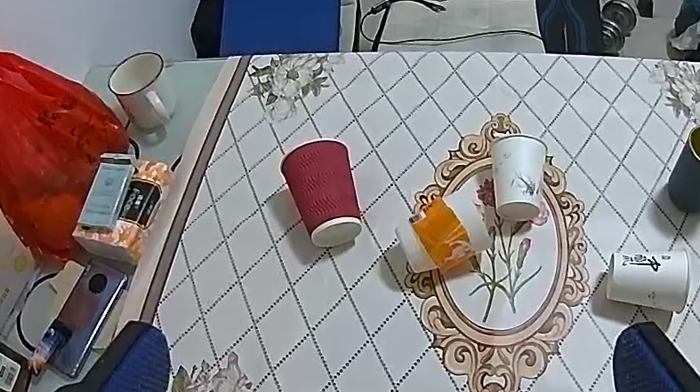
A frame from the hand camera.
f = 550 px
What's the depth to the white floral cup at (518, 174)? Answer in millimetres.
623 millimetres
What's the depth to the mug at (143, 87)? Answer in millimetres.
728 millimetres
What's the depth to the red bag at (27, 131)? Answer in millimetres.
598 millimetres
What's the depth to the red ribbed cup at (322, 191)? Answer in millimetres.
620 millimetres
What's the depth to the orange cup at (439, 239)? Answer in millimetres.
574 millimetres
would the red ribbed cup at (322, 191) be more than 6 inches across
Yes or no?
no
